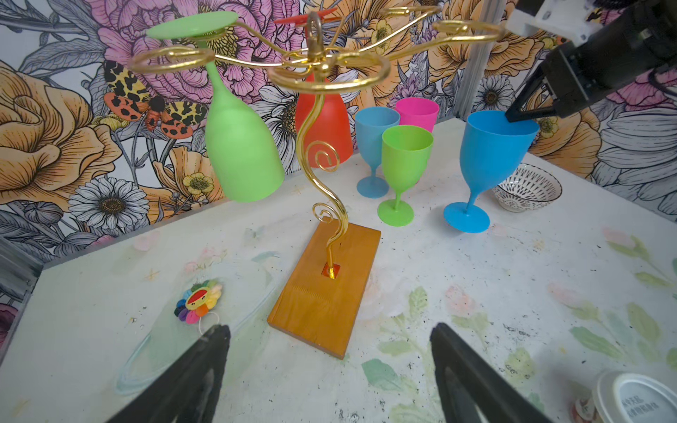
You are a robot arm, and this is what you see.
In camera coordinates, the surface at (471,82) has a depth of 76 cm.
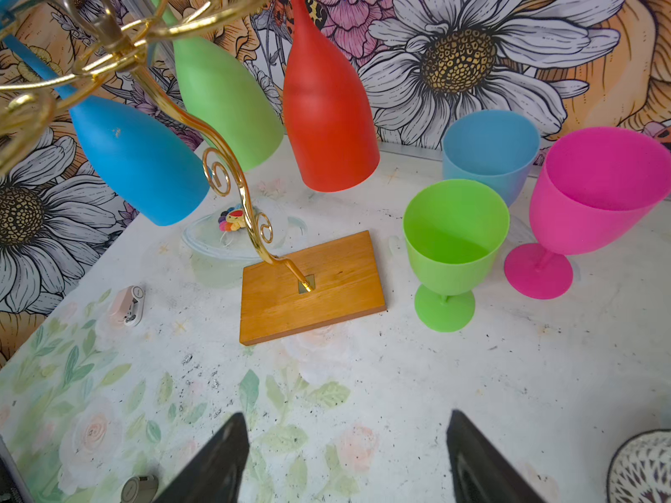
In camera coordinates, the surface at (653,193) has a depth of 21 cm.
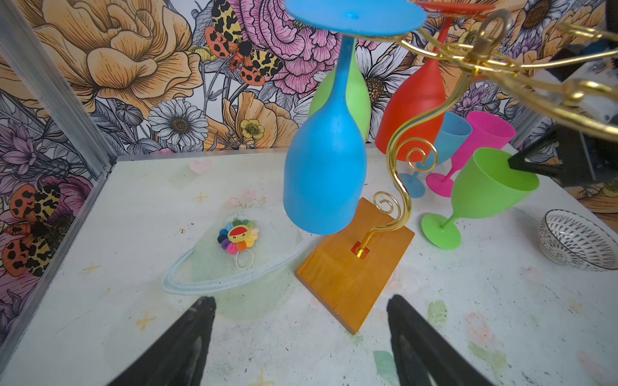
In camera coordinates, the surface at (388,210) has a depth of 48 cm.
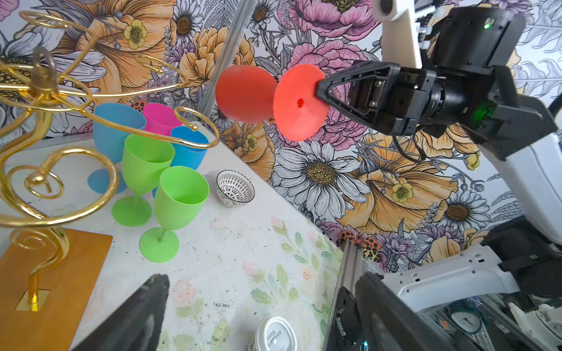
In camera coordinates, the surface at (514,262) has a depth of 39 cm.
